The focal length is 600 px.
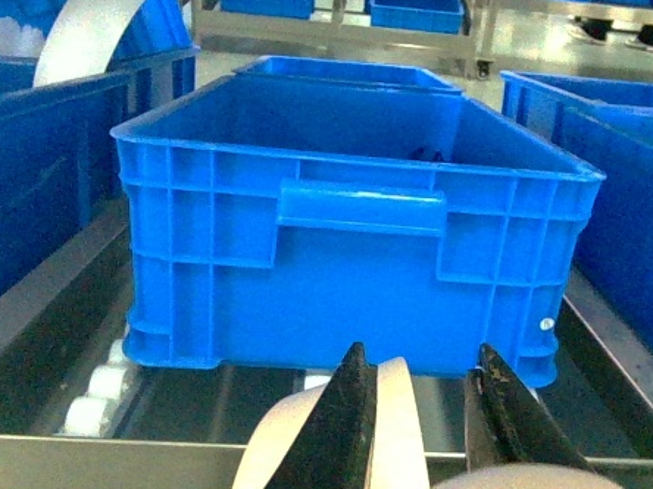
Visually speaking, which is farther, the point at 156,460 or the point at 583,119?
the point at 583,119

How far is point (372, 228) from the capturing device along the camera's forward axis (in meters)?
0.36

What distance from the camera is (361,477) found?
71 mm

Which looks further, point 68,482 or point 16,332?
point 16,332

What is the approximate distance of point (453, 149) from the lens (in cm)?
76.6

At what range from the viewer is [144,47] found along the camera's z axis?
34.03 inches

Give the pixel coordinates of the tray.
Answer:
[356, 314]

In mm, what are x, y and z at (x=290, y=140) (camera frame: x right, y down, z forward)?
(-47, -139, 791)

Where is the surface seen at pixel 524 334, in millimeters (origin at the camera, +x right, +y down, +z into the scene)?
(137, 62, 403)

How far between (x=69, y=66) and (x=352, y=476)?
0.69 meters

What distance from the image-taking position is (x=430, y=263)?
1.278 ft

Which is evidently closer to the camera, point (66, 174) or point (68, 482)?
point (68, 482)

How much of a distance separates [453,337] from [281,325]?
0.391ft

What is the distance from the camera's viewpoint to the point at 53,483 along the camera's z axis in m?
0.34

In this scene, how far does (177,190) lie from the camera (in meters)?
0.37

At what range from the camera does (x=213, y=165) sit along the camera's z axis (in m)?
0.36

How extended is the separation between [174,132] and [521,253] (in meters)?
0.28

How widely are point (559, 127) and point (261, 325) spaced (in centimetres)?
57.7
